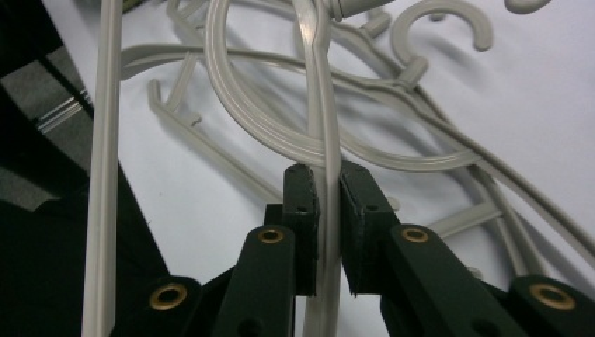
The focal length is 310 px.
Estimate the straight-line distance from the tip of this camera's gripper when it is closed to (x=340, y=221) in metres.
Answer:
0.022

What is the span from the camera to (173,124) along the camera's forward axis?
9.67 inches

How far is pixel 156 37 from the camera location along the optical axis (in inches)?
11.87

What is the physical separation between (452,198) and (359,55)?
0.130 meters

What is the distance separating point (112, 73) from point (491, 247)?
0.680 ft

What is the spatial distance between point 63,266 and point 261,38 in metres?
0.251

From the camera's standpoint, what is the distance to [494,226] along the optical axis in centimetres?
17.7

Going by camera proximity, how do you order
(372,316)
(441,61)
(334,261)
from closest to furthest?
(334,261) → (372,316) → (441,61)

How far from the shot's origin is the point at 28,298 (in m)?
0.227

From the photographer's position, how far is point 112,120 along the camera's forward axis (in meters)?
0.113

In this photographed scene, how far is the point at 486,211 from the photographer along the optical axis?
17.1cm

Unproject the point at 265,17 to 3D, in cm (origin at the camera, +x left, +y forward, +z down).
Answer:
(2.9, 28.5, -14.1)

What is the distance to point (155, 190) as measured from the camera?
0.228 metres

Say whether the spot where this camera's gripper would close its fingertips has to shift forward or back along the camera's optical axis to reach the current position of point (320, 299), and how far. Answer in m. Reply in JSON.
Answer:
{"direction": "back", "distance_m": 0.023}

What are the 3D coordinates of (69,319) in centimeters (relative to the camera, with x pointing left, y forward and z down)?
(16.6, 22.1, 11.0)

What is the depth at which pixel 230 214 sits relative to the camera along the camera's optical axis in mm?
208

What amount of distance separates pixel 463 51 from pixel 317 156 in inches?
7.58

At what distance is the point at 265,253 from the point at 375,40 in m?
0.233

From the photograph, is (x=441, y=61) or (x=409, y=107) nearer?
(x=409, y=107)

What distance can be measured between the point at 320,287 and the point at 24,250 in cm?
28.0

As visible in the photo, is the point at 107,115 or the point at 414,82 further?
the point at 414,82

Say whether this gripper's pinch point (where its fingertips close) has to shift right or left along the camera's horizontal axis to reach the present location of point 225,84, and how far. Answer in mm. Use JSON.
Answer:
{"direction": "left", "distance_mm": 35}

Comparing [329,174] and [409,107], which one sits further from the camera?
[409,107]

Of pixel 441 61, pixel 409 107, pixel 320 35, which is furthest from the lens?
pixel 441 61

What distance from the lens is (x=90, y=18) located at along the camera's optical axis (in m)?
0.335

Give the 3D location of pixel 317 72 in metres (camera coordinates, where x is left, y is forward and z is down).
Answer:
(-0.008, 0.124, -0.039)

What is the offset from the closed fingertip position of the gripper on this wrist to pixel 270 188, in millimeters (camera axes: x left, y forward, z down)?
(27, 97, 8)
